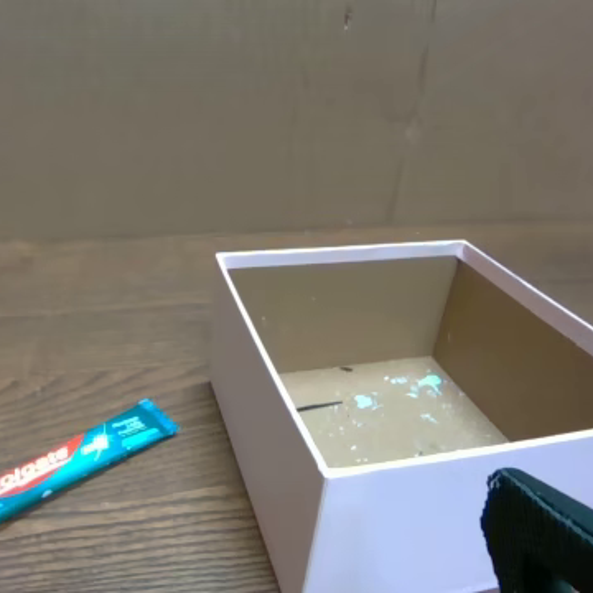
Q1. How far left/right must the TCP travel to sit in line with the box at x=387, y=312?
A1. 0.120 m to the right to line up with the box at x=387, y=312.

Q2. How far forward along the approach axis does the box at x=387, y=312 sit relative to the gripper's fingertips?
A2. 0.282 m.

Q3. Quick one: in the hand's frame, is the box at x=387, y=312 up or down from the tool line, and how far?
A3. The TCP, moving up or down in the gripper's own frame to center on the box at x=387, y=312, needs to go 0.112 m down.

